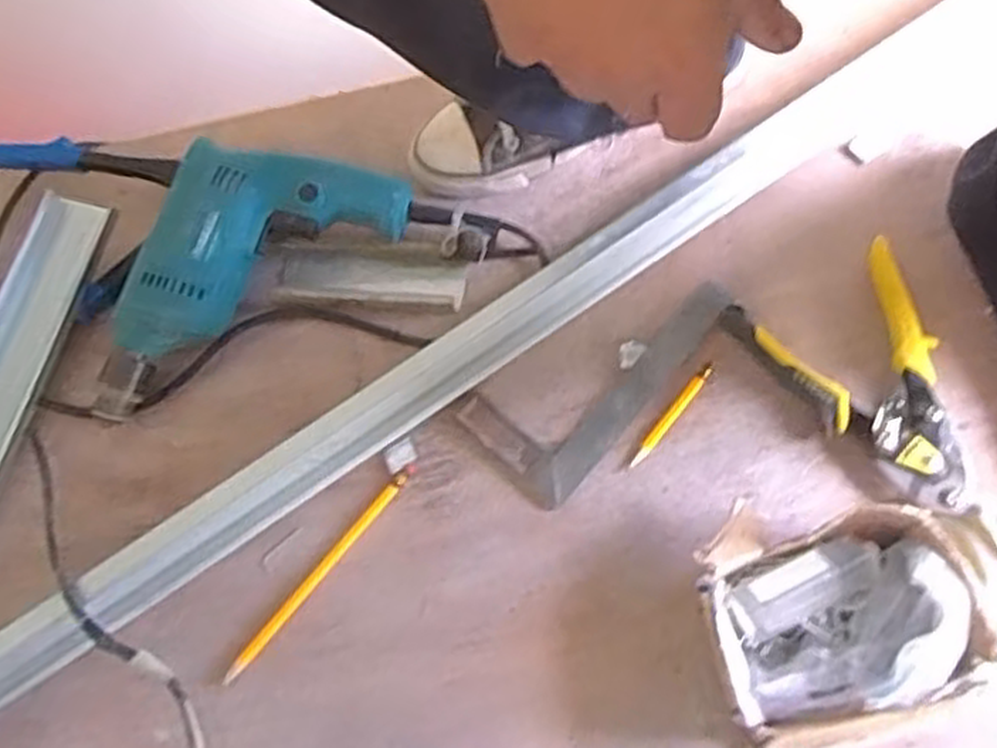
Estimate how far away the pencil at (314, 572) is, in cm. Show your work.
Opposite edges: (409, 467), (222, 684)
True size across the view ≈ 19.1 cm
Size in pixels = √((409 − 222)² + (684 − 467)²) = 286 px
Focal length ≈ 880 px
Distance from the camera = focal length × true size / size in pixels = 880 × 19.1 / 286 = 58.8 cm
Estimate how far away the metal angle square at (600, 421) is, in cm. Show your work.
Opposite edges: (719, 285), (516, 488)
True size across the view ≈ 20.9 cm
Size in pixels = √((719 − 516)² + (488 − 285)²) = 287 px
Distance from the camera = focal length × true size / size in pixels = 880 × 20.9 / 287 = 64.1 cm
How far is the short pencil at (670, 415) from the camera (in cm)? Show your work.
Opposite edges: (712, 364), (628, 468)
True size across the view ≈ 9.4 cm
Size in pixels = √((712 − 628)² + (468 − 364)²) = 134 px
Distance from the camera = focal length × true size / size in pixels = 880 × 9.4 / 134 = 61.7 cm
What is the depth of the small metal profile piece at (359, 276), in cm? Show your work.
Opposite edges: (255, 270), (467, 278)
True size across the view ≈ 16.4 cm
Size in pixels = √((467 − 255)² + (278 − 270)²) = 212 px
Distance from the camera = focal length × true size / size in pixels = 880 × 16.4 / 212 = 68.1 cm
